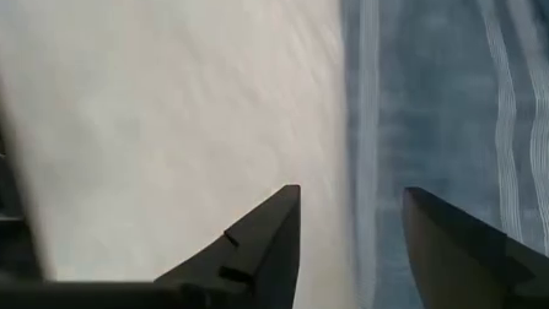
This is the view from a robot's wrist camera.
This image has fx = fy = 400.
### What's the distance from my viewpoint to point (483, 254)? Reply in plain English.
From where the picture was taken, point (483, 254) is about 66mm away.

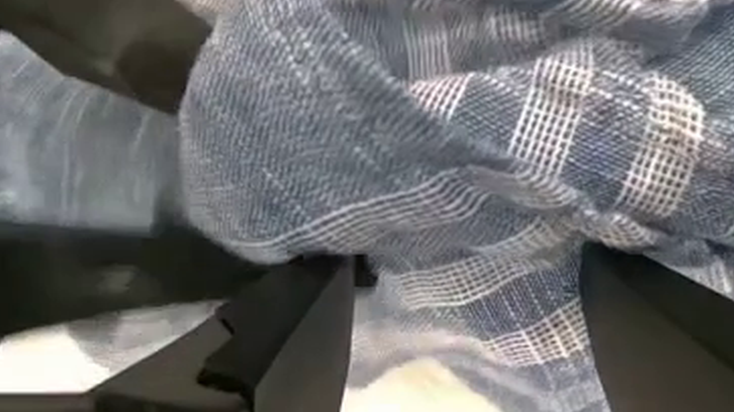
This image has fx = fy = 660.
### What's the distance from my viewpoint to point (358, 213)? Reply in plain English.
From where the picture was taken, point (358, 213) is about 89mm away.

